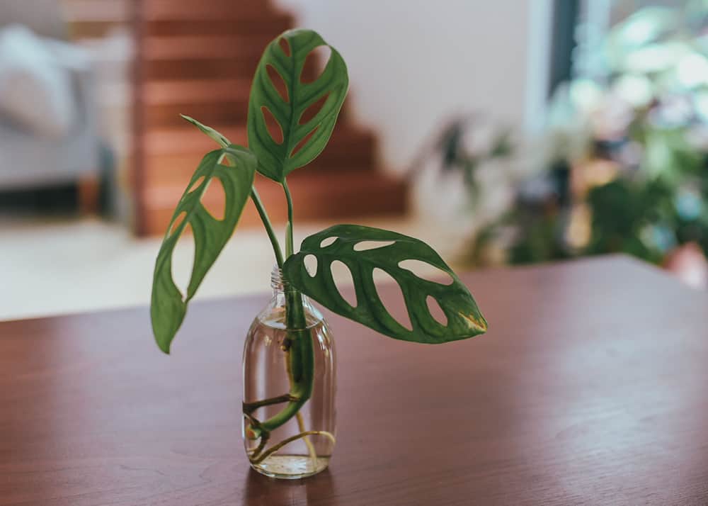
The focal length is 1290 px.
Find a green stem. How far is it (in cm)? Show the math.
Position in the image: (294, 346)
Edges: (286, 182), (290, 418)
Size in pixels = √((290 - 286)² + (418 - 182)²) = 236 px
Actual size ≈ 16.6 cm
Depth = focal length · actual size / size in pixels = 1290 · 16.6 / 236 = 90.7 cm
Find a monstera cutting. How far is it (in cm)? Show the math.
Position in the image: (292, 317)
Edges: (275, 40), (321, 469)
Size in pixels = √((321 - 275)² + (469 - 40)²) = 431 px
Actual size ≈ 29.8 cm
Depth = focal length · actual size / size in pixels = 1290 · 29.8 / 431 = 89.2 cm
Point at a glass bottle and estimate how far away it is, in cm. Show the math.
Position in the image: (279, 388)
Edges: (276, 267), (290, 477)
Size in pixels = √((290 - 276)² + (477 - 267)²) = 210 px
Actual size ≈ 15.1 cm
Depth = focal length · actual size / size in pixels = 1290 · 15.1 / 210 = 92.8 cm
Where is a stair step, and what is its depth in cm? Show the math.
Position in the image: (305, 198)
Edges: (148, 208), (405, 191)
Size in pixels = √((405 - 148)² + (208 - 191)²) = 258 px
Actual size ≈ 76.3 cm
Depth = focal length · actual size / size in pixels = 1290 · 76.3 / 258 = 381.5 cm
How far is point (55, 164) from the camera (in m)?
3.74
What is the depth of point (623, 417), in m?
1.05
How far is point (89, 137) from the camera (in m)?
3.77
